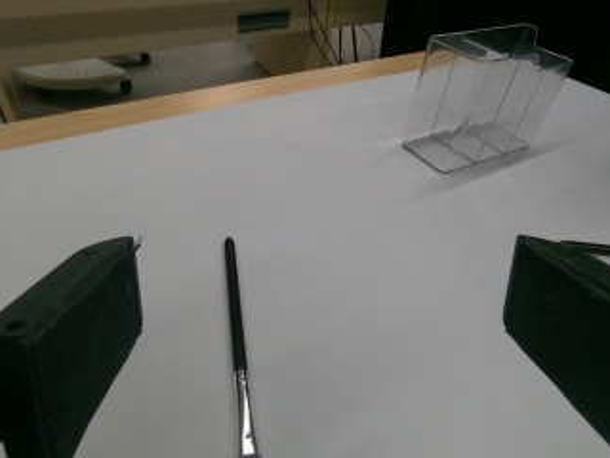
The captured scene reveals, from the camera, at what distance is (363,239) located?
299mm

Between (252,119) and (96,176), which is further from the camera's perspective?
(252,119)

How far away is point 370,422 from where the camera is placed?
0.200 meters

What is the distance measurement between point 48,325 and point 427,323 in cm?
22.3

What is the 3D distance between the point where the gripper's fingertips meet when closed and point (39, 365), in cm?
7.1

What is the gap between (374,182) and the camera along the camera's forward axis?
35.5cm

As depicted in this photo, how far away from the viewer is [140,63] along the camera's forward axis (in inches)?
76.77

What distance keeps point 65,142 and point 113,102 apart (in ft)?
4.898

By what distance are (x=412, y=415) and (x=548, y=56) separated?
0.348 meters

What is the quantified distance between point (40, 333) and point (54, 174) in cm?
31.7

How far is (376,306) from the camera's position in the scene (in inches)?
10.03

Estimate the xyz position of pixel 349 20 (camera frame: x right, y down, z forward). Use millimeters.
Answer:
(172, -813, 1610)

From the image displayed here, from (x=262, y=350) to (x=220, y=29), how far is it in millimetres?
1440

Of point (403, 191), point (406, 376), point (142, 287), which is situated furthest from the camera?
point (403, 191)

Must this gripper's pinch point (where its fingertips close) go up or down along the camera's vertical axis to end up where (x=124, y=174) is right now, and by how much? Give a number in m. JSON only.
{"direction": "up", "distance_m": 0.051}

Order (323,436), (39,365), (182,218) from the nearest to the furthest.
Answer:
(39,365) < (323,436) < (182,218)

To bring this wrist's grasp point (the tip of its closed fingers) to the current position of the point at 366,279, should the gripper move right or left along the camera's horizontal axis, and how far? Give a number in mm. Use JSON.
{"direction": "right", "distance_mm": 37}

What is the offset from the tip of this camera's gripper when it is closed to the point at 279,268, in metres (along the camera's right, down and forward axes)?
(-0.020, 0.019, 0.158)

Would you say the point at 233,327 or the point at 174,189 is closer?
the point at 233,327

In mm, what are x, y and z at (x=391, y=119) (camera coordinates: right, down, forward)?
(92, -118, 449)

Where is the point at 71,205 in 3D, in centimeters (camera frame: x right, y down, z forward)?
(-17.4, -1.8, 29.6)

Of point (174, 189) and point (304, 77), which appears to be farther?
point (304, 77)

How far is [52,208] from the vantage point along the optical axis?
0.290 meters

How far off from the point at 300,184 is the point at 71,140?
0.214 m

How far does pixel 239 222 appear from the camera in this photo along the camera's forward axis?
300 mm

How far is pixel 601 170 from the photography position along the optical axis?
40.6cm

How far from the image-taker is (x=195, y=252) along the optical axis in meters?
0.272
